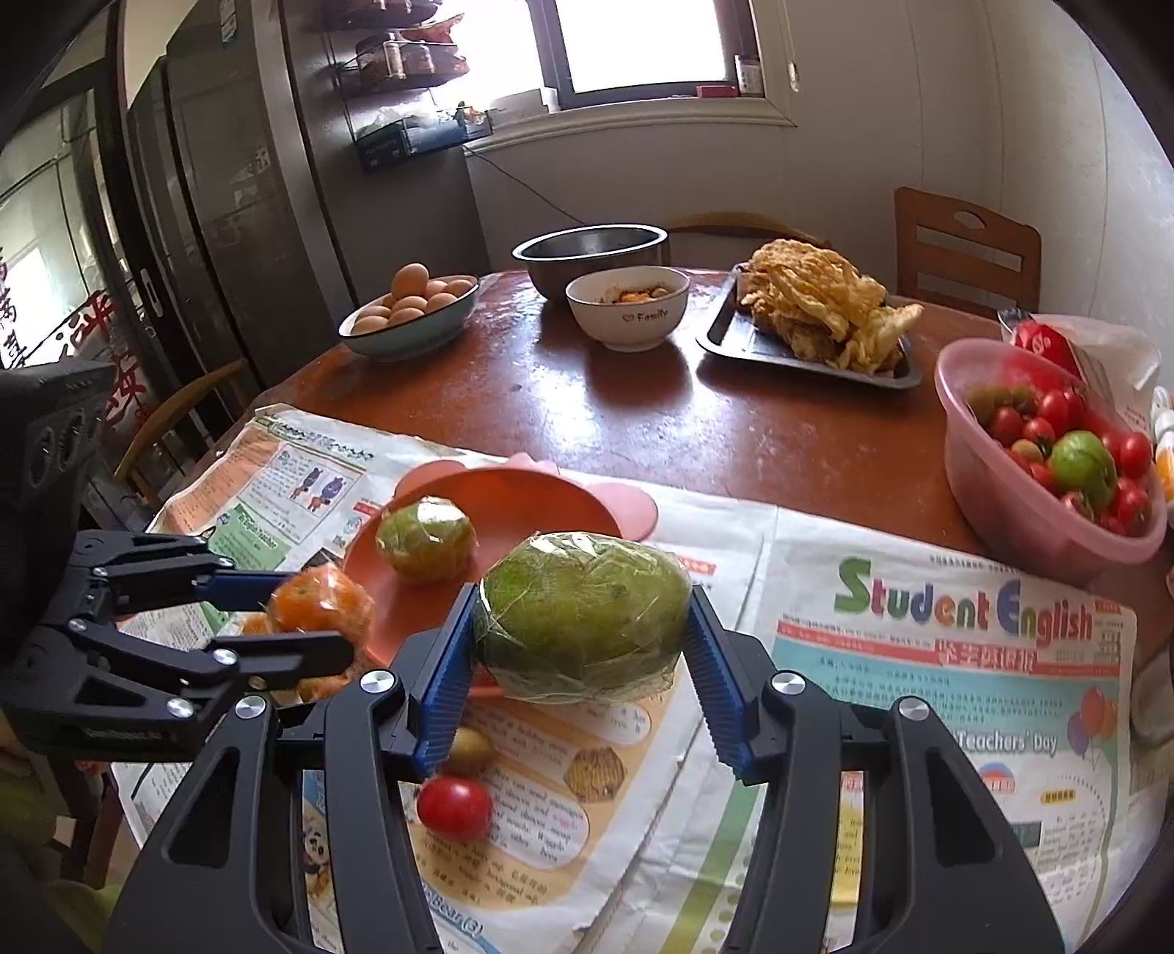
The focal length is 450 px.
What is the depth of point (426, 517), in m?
0.222
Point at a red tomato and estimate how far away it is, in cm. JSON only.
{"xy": [454, 806], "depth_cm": 12.9}
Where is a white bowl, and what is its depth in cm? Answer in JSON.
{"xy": [617, 326], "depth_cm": 36.7}
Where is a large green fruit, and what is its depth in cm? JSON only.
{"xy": [580, 617], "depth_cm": 9.3}
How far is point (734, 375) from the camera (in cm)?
35.2
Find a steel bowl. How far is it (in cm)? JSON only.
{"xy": [556, 260], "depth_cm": 43.8}
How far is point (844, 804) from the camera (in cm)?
12.2
